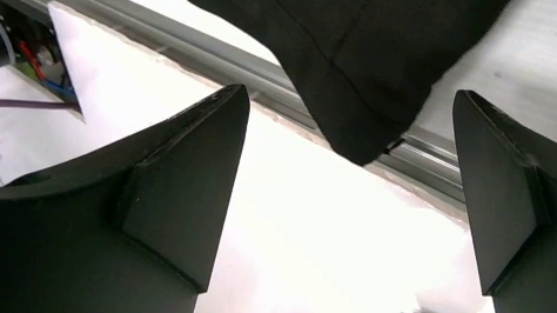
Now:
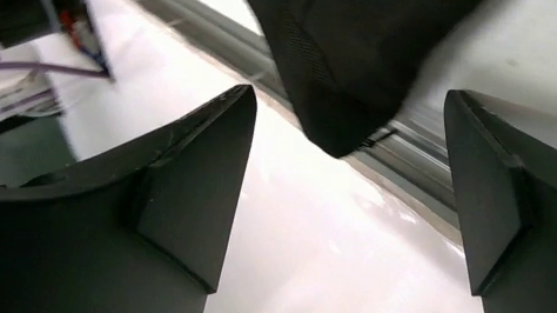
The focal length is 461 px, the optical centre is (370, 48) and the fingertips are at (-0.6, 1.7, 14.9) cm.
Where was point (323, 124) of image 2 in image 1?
[349, 138]
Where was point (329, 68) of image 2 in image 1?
[356, 93]
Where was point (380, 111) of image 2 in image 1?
[400, 123]
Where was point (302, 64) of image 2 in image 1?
[331, 93]
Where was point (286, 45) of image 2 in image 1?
[313, 78]
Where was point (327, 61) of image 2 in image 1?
[354, 88]
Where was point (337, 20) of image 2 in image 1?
[365, 56]
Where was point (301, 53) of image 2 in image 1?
[329, 84]
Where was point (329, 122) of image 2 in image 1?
[354, 137]
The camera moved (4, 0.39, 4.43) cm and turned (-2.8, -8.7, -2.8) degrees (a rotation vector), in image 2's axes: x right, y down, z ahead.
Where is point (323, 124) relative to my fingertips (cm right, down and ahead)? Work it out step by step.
Same point in image 1: (349, 138)
Lens distortion: small
With the camera's turn undone = (349, 138) rotated by (2.8, 8.7, 2.8) degrees = (415, 116)
Shift in x = 415 - 323 = 92 px
Pixels from centre = 415 - 370 = 45 px
Depth = (focal length * move right - pixels from centre * move ahead) / shift = (461 * 4 - 45 * 4.43) / 92 = (1844 - 199.35) / 92 = 1644.65 / 92 = 17.9 cm
Right of the camera = (x - centre x) * depth / focal length = (323 - 370) * 17.9 / 461 = -1.8 cm
Down from the camera = (y - centre y) * depth / focal length = (124 - 48) * 17.9 / 461 = 3.0 cm
From the fingertips = (right, down, depth) - fingertips = (-1.8, 3.0, 17.9) - (-0.6, 1.7, 14.9) = (-1.2, 1.3, 3.0) cm
Would closing now pinch that exact spot? no
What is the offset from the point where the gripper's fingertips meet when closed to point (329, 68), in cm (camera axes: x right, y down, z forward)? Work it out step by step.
Same point in image 1: (356, 93)
Lens distortion: small
With the camera's turn undone = (356, 93) rotated by (2.8, 8.7, 2.8) degrees = (425, 72)
Shift in x = 425 - 329 = 96 px
Pixels from centre = 425 - 370 = 55 px
Depth = (focal length * move right - pixels from centre * move ahead) / shift = (461 * 4 - 55 * 4.43) / 96 = (1844 - 243.65) / 96 = 1600.35 / 96 = 16.7 cm
Right of the camera = (x - centre x) * depth / focal length = (329 - 370) * 16.7 / 461 = -1.5 cm
Down from the camera = (y - centre y) * depth / focal length = (68 - 48) * 16.7 / 461 = 0.7 cm
From the fingertips = (right, down, depth) - fingertips = (-1.5, 0.7, 16.7) - (-0.6, 1.7, 14.9) = (-0.9, -1.0, 1.8) cm
Would closing now pinch that exact spot? no
